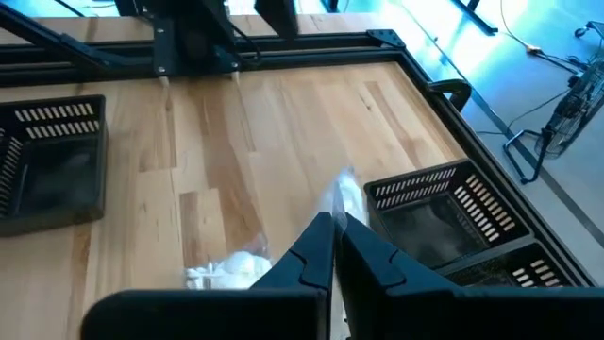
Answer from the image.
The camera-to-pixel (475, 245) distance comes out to 37 centimetres.
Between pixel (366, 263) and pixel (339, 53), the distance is 53 centimetres.
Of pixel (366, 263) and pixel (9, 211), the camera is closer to pixel (366, 263).
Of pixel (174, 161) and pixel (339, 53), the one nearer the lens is pixel (174, 161).
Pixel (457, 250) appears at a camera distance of 36 centimetres.
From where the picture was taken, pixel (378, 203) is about 36 centimetres away.
